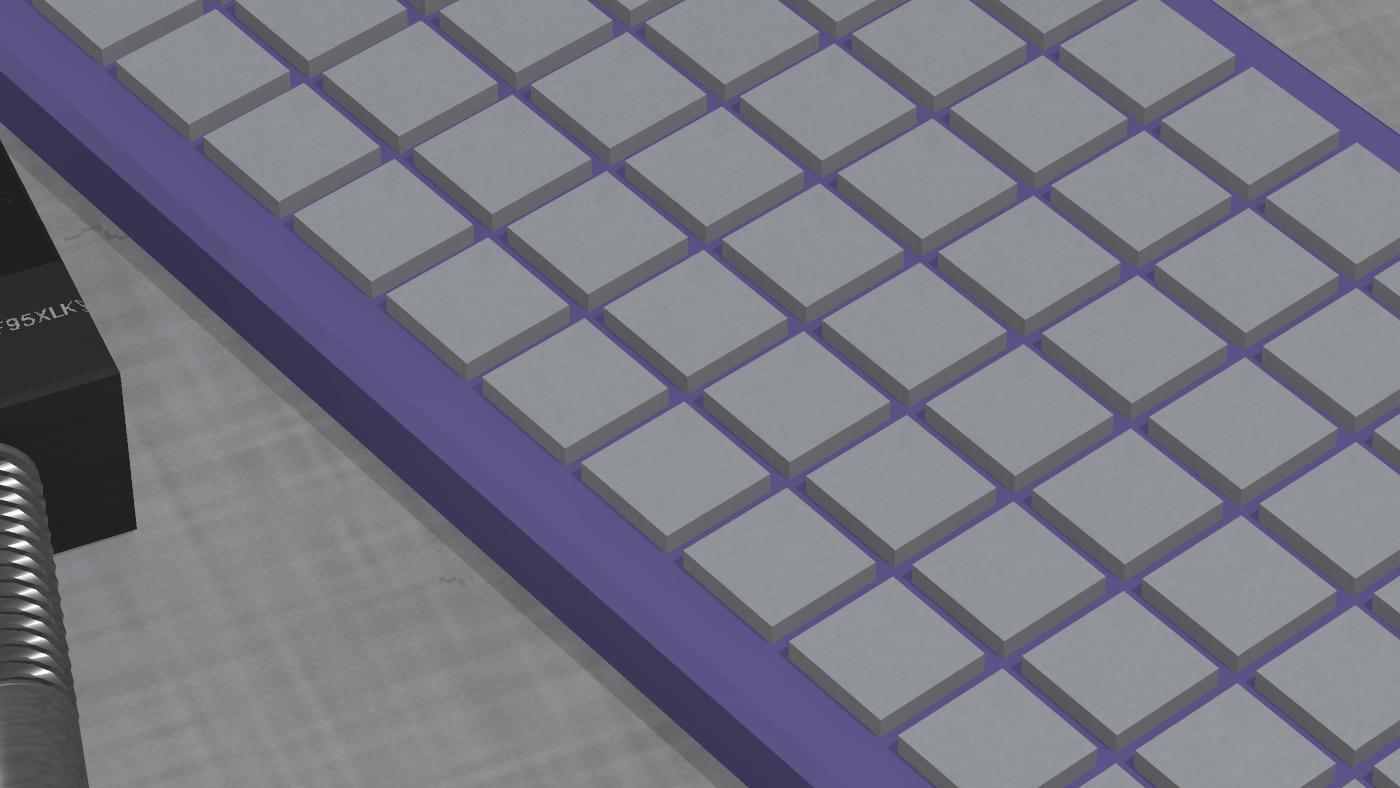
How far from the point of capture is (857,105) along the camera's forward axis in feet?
2.281

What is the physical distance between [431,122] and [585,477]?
0.065 metres

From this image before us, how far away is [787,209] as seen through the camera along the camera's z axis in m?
0.681

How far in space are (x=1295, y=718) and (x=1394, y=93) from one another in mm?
127

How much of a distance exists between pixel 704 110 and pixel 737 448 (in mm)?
64

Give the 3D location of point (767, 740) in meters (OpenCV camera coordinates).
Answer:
(0.008, 0.040, 0.624)

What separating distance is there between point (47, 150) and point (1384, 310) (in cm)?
17.4

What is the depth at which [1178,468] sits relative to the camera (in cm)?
64.9

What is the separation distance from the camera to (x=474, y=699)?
2.118 feet

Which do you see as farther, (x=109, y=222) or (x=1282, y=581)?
(x=109, y=222)

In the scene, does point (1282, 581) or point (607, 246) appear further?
point (607, 246)

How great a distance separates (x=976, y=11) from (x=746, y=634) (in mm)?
112

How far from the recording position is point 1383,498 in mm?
645

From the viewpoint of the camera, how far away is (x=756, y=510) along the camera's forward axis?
64.4 cm

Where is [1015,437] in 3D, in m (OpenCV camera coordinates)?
(0.038, 0.005, 0.653)

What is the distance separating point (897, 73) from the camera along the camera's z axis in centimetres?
70.1

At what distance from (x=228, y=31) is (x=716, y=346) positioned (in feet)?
0.283

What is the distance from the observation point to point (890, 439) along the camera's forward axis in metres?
0.652

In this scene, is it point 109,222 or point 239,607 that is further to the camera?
point 109,222

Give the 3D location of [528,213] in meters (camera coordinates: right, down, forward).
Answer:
(-0.022, -0.023, 0.685)

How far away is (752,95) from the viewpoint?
697 millimetres
